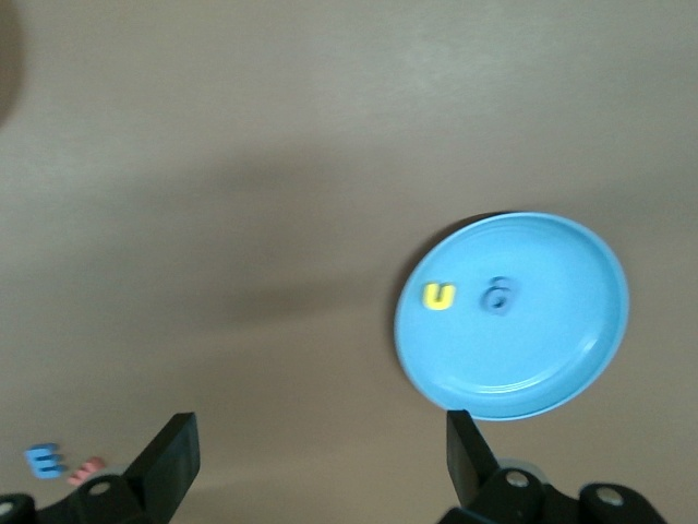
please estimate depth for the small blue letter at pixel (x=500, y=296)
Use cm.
37.1 cm.

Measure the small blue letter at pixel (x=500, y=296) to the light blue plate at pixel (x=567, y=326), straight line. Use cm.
7.5 cm.

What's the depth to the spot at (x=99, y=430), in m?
0.420 m.

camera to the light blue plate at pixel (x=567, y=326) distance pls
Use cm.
38.5 cm.

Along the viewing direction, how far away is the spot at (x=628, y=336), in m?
0.394 m.

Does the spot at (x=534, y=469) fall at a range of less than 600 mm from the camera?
Yes.

